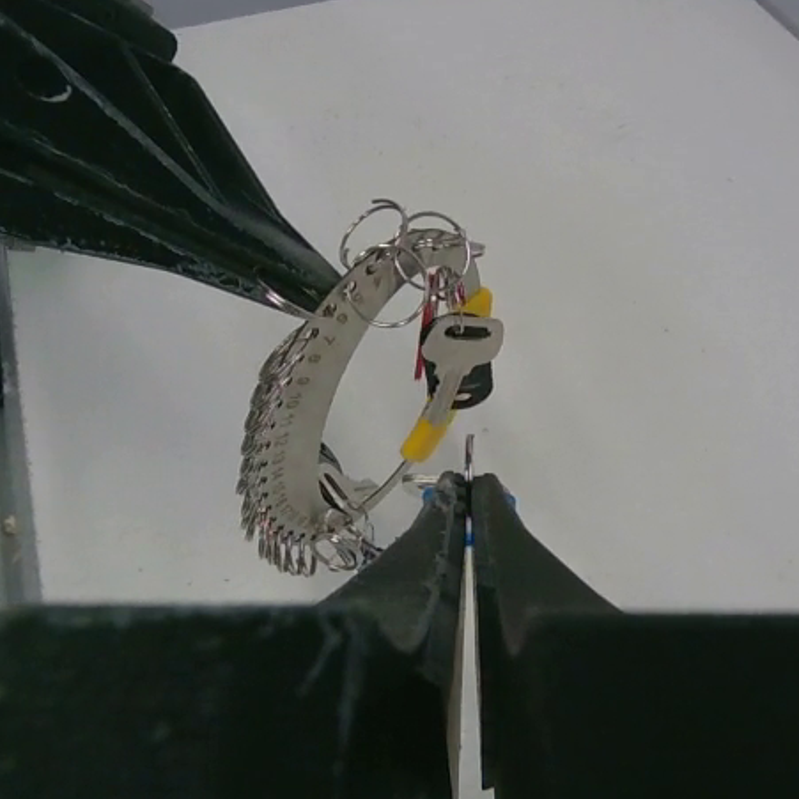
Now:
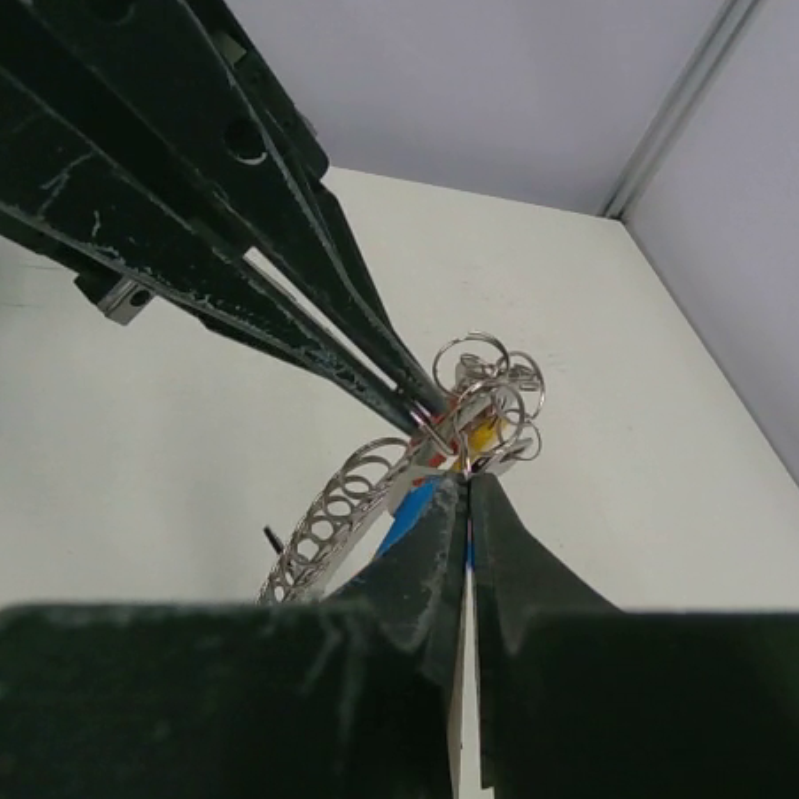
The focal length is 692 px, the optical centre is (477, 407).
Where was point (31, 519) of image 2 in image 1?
[142, 439]
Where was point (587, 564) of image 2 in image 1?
[701, 346]
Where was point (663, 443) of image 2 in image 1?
[776, 189]
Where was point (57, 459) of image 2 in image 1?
[149, 380]
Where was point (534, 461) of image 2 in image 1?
[621, 252]
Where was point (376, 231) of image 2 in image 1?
[400, 55]
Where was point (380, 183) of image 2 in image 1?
[393, 0]
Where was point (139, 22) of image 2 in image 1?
moved
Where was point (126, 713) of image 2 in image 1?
on the gripper
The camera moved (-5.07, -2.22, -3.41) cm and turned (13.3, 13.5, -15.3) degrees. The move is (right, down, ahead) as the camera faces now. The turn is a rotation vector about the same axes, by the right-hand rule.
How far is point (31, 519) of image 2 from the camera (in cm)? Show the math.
Same point in image 1: (142, 439)
Lens distortion: small
With the camera's turn undone = (142, 439) rotated by (-13.3, -13.5, 15.3) degrees = (-120, 489)
Disparity in x = -120 - 31 = -151 px
Pixels from centre = -120 - 477 = -597 px
Depth = (focal length * move right - pixels from centre * move ahead) / disparity = (692 * (-5.07) - (-597) * (-3.41)) / (-151) = (-3508.44 - 2035.77) / (-151) = -5544.21 / (-151) = 36.7 cm
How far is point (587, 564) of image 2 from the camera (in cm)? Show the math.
Same point in image 1: (701, 346)
Lens distortion: small
With the camera's turn undone = (701, 346) rotated by (-13.3, -13.5, 15.3) degrees = (520, 544)
Disparity in x = 520 - 587 = -67 px
Pixels from centre = 520 - 477 = 43 px
Depth = (focal length * move right - pixels from centre * move ahead) / disparity = (692 * (-5.07) - 43 * (-3.41)) / (-67) = (-3508.44 - (-146.63)) / (-67) = -3361.81 / (-67) = 50.2 cm
